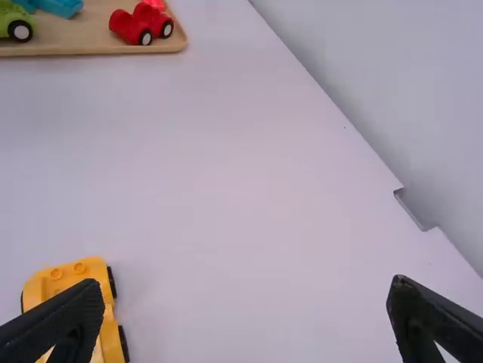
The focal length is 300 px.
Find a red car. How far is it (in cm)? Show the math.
Location: (148, 23)
Edges: (114, 32), (169, 16)
Apparent size = sqrt((169 - 114)^2 + (32 - 16)^2) = 57 px
True size ≈ 8.7 cm
Distance = focal length * true size / apparent size = 300 * 8.7 / 57 = 45.8 cm
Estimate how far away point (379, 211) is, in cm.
38.0
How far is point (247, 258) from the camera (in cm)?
29.6
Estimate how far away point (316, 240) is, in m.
0.328
